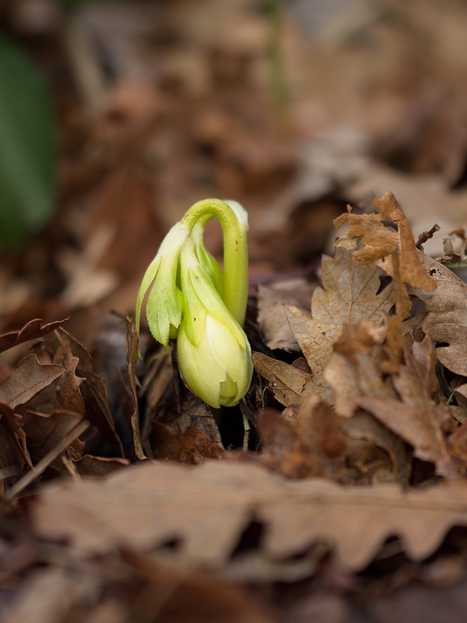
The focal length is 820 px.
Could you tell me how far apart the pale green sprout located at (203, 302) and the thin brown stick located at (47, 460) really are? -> About 5.3 cm
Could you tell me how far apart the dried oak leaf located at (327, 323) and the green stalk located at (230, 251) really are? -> About 3.1 cm
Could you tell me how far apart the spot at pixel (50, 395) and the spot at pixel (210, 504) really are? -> About 6.9 cm
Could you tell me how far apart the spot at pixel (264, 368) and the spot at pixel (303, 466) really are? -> About 3.7 cm
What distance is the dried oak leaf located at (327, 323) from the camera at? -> About 21.0 cm
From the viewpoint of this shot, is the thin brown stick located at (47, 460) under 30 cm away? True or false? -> True
